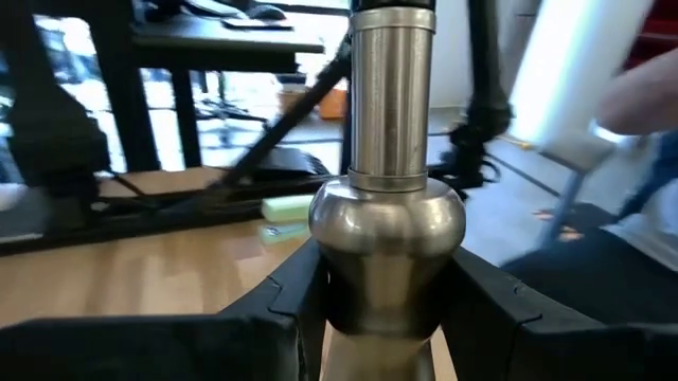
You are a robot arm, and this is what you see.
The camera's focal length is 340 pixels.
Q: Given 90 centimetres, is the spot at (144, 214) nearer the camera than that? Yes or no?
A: Yes.
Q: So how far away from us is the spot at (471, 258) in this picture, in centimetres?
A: 8.7 centimetres.
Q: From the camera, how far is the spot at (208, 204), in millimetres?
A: 468 millimetres.
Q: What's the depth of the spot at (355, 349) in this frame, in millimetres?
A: 91 millimetres.
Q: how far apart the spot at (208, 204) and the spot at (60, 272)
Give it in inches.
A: 6.8 inches.
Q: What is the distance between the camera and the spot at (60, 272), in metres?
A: 0.375 metres.
